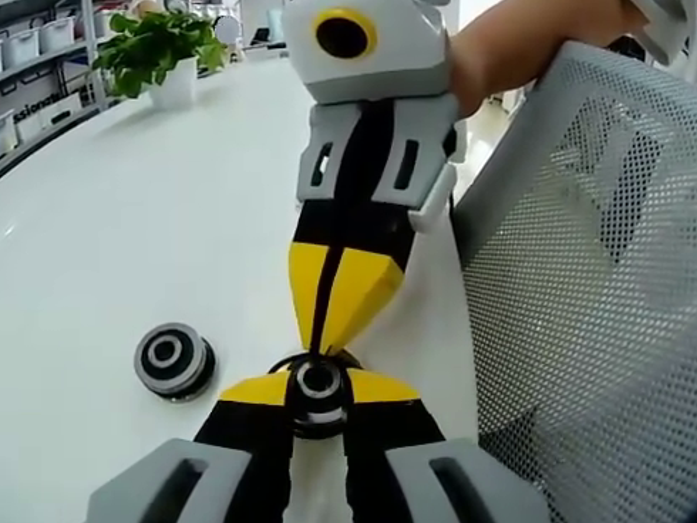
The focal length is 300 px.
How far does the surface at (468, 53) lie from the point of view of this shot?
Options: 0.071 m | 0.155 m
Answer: 0.155 m
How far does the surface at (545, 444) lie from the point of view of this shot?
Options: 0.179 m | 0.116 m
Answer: 0.116 m
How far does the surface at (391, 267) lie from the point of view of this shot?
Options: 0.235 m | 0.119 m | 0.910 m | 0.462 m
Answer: 0.119 m
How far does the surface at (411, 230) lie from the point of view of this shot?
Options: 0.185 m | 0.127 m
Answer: 0.127 m
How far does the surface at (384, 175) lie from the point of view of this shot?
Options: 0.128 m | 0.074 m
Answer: 0.128 m
